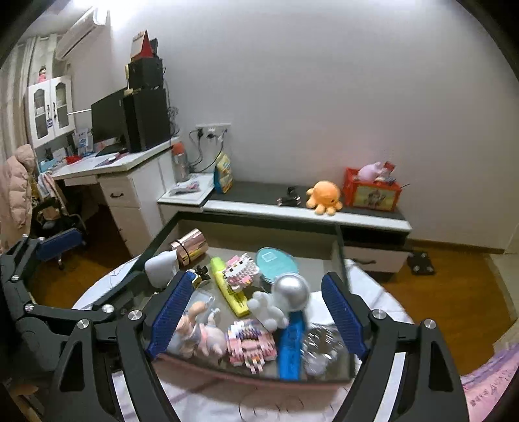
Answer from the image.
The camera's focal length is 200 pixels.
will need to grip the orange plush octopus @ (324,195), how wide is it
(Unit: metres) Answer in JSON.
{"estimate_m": 0.180}

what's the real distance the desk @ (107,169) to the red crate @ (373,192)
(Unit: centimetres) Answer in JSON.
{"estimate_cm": 145.7}

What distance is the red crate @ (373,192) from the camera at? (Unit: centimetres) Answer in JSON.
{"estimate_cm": 96.2}

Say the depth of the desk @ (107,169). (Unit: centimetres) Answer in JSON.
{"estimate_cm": 83.0}

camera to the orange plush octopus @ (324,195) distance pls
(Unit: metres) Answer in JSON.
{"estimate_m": 0.957}

